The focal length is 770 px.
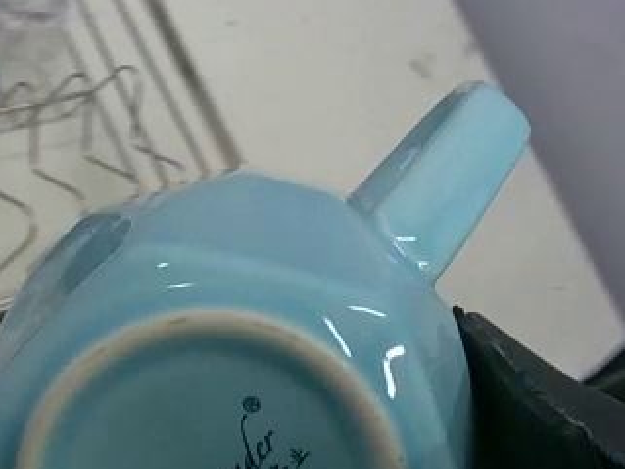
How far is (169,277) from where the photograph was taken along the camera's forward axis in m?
0.096

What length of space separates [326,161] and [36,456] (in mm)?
520

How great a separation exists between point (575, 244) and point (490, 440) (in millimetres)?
684

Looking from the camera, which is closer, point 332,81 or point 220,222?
point 220,222

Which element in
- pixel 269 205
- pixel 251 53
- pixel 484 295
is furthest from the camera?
pixel 484 295

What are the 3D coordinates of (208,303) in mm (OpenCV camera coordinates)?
(-13, 8, 93)

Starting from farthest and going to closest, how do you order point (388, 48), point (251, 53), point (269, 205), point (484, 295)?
point (388, 48) → point (484, 295) → point (251, 53) → point (269, 205)

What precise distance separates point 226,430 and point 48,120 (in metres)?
0.423

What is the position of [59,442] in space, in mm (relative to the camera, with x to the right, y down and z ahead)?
(-32, 26, 94)

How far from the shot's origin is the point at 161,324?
0.093 m

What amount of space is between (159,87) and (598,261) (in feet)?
1.644

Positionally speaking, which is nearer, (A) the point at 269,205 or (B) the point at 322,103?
(A) the point at 269,205

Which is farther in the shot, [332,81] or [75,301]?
[332,81]

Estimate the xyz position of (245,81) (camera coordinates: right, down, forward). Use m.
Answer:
(-0.052, -0.118, 0.589)

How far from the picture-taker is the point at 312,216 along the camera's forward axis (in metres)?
0.119

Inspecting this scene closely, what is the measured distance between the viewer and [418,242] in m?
0.134

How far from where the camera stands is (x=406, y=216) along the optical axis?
0.135 meters

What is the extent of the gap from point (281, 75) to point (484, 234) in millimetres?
229

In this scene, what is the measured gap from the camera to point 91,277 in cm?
10.1

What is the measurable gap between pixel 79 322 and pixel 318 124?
530mm

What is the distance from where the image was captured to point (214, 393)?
0.096 meters

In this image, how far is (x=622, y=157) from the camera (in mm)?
761

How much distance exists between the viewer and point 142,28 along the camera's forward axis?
551mm
